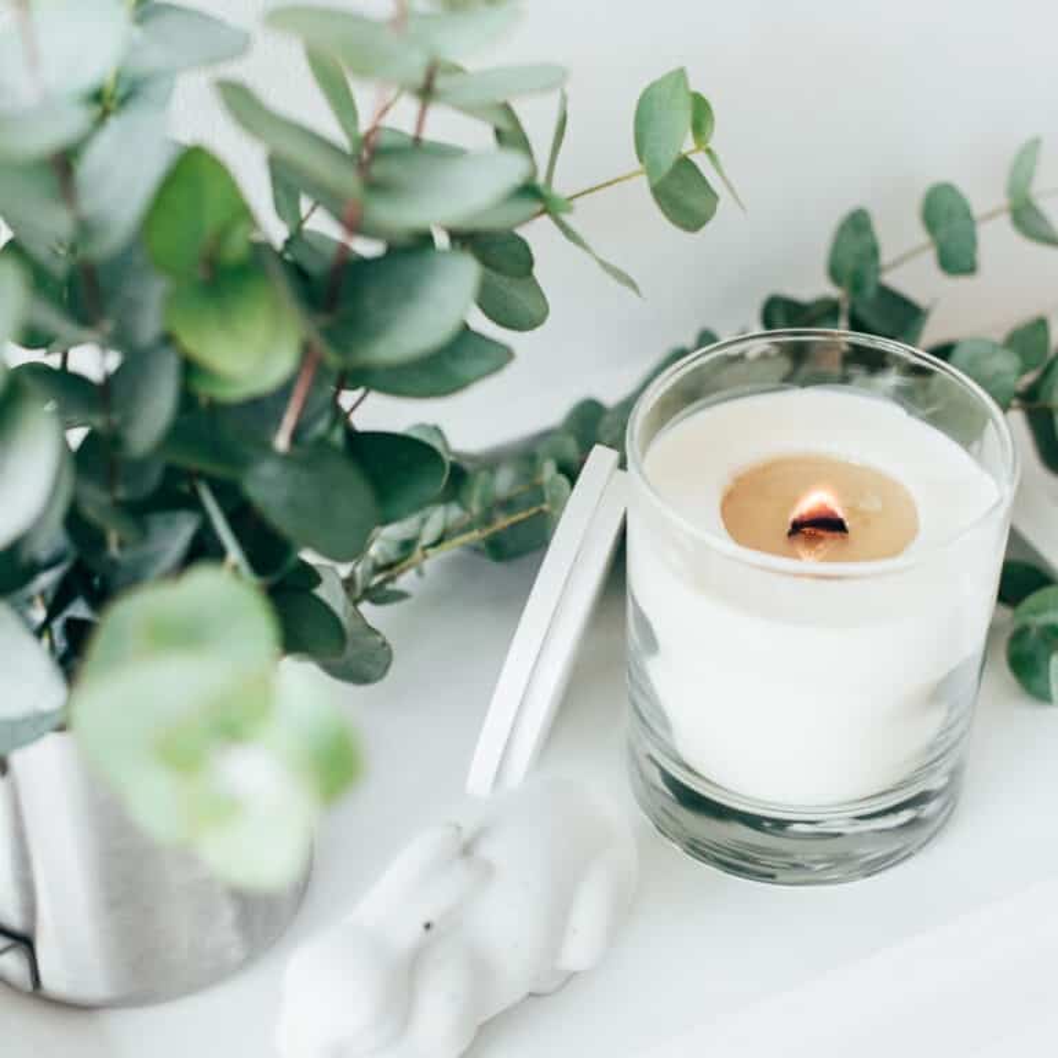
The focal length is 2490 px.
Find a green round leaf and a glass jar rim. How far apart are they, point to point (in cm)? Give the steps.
Green round leaf: pixel (186, 624), depth ≈ 39.4 cm
Glass jar rim: pixel (792, 562), depth ≈ 51.2 cm
Offset in the image plane ≈ 10.9 cm
Depth offset = 51.2 − 39.4 = 11.8 cm
Straight-line distance = √(offset in the image plane² + depth offset²) = √(10.9² + 11.8²) = 16.1 cm
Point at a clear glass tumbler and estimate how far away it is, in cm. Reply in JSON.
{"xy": [801, 641], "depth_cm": 52.1}
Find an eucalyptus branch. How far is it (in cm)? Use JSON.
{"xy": [334, 281], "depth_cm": 43.6}
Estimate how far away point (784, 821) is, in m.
0.56
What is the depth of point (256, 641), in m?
0.39
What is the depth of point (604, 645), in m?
0.65
